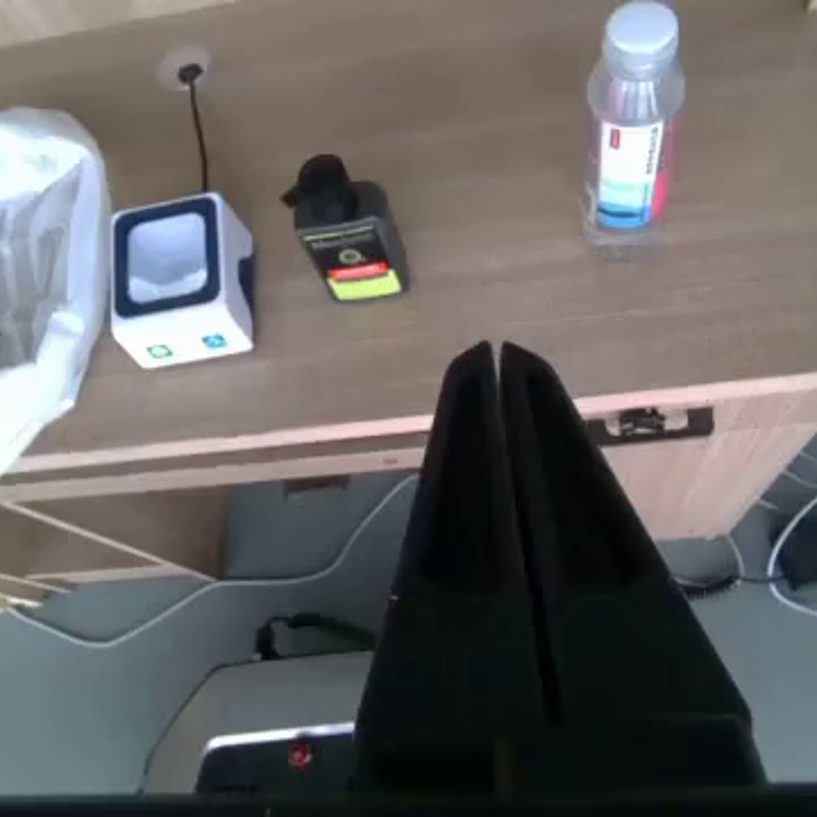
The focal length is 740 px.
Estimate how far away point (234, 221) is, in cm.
58.4
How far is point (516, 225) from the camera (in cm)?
59.0
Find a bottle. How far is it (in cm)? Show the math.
Position in the image: (638, 80)
Opposite edges: (592, 128), (674, 130)
Span in pixels = sqrt((674 - 592)^2 + (130 - 128)^2) = 82 px
True span: about 4.7 cm
Depth = focal length * true span / span in pixels = 740 * 4.7 / 82 = 42.4 cm
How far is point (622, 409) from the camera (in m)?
0.56
